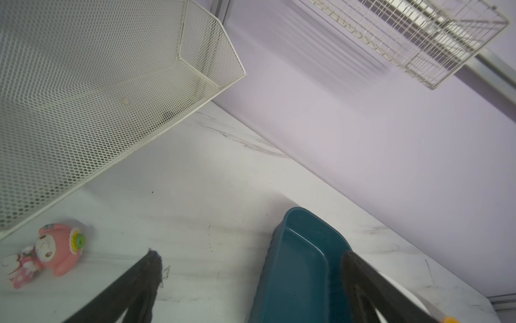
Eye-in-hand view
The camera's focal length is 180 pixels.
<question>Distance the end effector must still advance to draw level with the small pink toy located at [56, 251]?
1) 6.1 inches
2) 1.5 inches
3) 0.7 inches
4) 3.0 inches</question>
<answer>4)</answer>
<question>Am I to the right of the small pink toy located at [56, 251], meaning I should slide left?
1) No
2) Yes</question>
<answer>2)</answer>
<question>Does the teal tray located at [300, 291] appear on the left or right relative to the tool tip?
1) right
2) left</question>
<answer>1)</answer>
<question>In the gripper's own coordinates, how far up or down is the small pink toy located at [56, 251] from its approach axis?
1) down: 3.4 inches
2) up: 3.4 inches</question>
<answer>1)</answer>
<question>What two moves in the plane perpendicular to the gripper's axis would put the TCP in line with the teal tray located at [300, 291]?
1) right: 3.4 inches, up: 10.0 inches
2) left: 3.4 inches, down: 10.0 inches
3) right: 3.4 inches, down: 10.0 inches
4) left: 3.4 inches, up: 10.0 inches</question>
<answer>3)</answer>
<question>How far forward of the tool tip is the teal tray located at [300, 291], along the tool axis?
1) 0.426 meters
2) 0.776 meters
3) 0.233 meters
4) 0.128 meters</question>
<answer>4)</answer>
